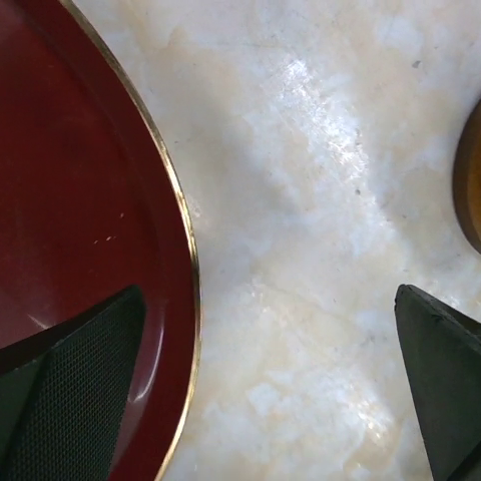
Q1. Does reaching the red tray seen at (13, 212) mean moving the hand left or right?
A1. left

Q2. Given the gripper's current pointing direction, how far ahead of the fingertips is the red tray seen at (13, 212)? I need it in cm. Digits only.
A2. 2.5

